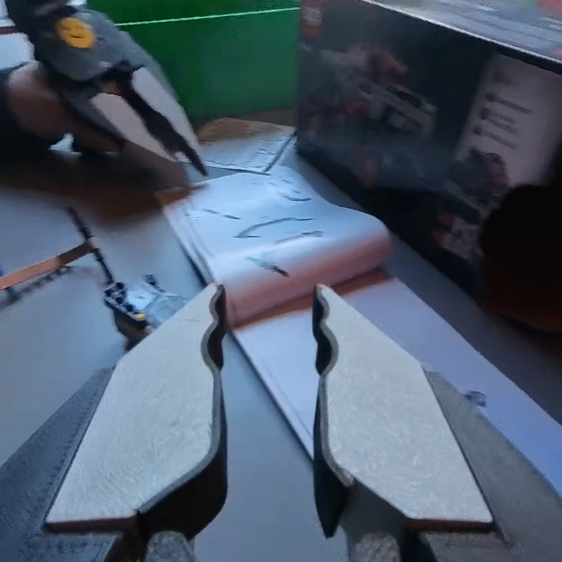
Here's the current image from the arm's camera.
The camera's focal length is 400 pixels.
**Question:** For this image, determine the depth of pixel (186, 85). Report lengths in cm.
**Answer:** 47.2

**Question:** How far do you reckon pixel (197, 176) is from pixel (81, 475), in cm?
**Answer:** 37.4

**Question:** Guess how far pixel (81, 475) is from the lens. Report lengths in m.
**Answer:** 0.065

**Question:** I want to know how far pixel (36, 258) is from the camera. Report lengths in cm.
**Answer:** 31.5

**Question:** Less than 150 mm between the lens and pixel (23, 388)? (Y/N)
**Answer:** N.

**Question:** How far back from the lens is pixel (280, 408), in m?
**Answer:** 0.219

